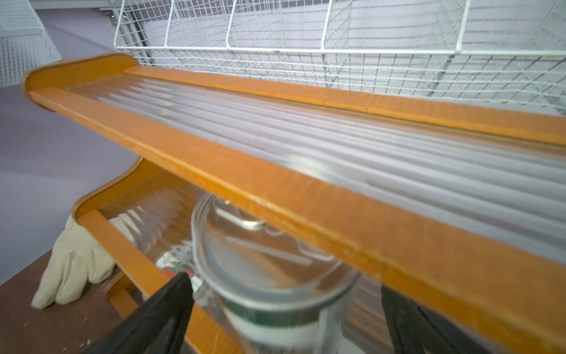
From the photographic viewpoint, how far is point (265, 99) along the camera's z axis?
0.141m

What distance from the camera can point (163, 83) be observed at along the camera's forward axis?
0.195 meters

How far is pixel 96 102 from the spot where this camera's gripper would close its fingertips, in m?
0.183

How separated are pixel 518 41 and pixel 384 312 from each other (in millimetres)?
345

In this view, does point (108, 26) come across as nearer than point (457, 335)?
No

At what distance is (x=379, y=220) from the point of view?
0.179 ft

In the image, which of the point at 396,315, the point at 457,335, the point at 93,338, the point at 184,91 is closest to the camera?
the point at 457,335

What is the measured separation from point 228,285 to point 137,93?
0.188 metres

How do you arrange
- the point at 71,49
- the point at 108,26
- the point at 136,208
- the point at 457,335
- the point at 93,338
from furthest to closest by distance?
the point at 108,26, the point at 71,49, the point at 93,338, the point at 136,208, the point at 457,335

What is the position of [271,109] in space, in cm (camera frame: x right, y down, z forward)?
(-0.8, -3.7, 12.6)

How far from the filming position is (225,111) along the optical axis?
0.130m

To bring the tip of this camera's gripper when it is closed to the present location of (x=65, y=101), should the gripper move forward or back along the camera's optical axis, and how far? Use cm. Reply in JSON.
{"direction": "forward", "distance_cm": 6.1}

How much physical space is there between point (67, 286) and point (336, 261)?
491 millimetres

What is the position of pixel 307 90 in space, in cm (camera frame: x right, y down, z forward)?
(1.6, -5.2, 13.6)

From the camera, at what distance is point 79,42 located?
43.1 cm

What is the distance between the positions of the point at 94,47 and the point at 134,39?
3.39 inches

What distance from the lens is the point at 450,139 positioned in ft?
0.291

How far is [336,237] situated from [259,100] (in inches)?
4.46

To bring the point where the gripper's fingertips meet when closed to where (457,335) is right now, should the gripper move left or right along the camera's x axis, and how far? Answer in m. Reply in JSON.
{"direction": "right", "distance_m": 0.051}

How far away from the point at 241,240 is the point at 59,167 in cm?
60.5

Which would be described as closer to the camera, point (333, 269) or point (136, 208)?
point (333, 269)

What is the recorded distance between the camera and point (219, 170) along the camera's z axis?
0.076 metres

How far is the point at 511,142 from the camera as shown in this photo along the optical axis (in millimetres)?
83

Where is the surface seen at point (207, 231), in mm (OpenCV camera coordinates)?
(-29, 21, 75)

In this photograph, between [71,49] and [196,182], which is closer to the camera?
[196,182]

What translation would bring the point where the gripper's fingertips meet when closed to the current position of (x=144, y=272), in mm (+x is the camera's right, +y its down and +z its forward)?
(-135, 39, 95)

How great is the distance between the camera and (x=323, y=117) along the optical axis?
11.4 cm
